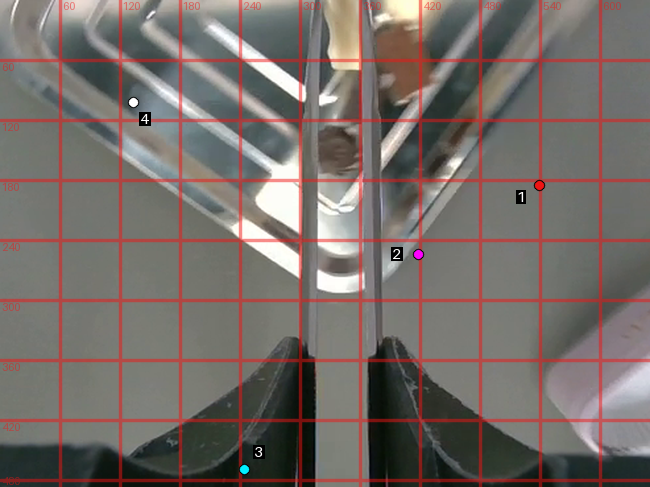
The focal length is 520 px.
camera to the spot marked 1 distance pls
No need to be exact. ~0.30 metres
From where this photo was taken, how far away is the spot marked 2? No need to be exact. ~0.31 metres
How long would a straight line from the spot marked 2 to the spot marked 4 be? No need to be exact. ~0.19 metres
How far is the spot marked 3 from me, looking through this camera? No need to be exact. ~0.06 metres
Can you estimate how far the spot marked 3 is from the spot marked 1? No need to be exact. ~0.28 metres
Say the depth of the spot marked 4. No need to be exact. ~0.30 metres
